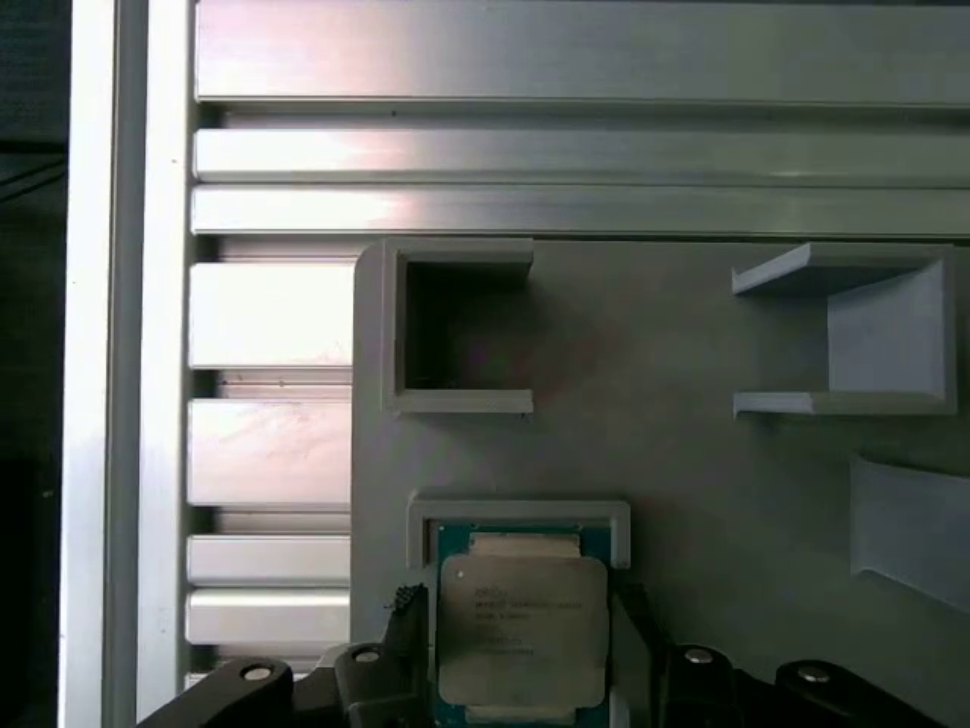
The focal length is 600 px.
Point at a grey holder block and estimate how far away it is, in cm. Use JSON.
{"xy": [887, 294], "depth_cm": 14.5}
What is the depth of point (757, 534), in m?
0.168
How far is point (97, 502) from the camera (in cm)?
17.3
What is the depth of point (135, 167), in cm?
17.8
